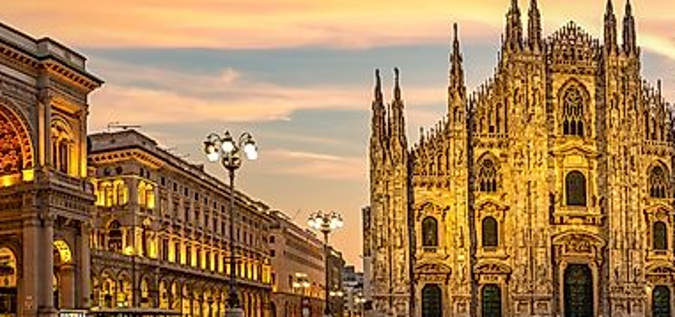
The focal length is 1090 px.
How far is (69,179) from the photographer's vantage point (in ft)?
261

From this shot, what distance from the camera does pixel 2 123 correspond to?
77454 millimetres

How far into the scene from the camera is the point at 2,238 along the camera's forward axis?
77.8 m

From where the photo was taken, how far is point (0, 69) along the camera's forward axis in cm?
7563

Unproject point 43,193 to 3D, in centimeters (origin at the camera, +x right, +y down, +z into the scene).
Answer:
(-1985, 240, 7623)

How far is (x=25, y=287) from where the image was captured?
74840 mm

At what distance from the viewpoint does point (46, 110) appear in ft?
260

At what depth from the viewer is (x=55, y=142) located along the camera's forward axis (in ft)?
269

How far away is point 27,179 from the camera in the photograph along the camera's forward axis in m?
76.9

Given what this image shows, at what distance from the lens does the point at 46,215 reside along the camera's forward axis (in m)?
75.7
